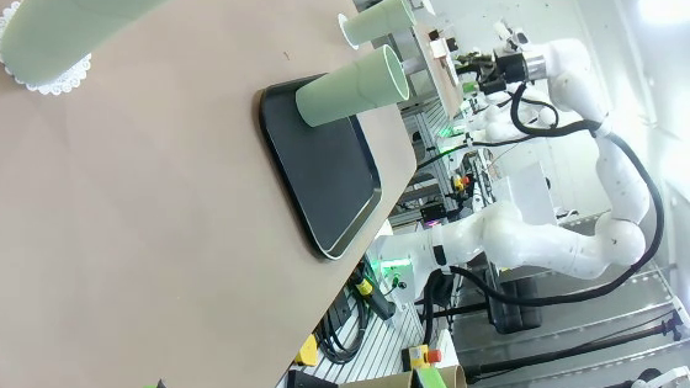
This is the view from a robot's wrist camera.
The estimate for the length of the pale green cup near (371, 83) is 17.1cm.
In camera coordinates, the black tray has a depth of 70.8cm.
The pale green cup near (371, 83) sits 58.2cm from the camera.
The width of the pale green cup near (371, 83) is 6.7cm.
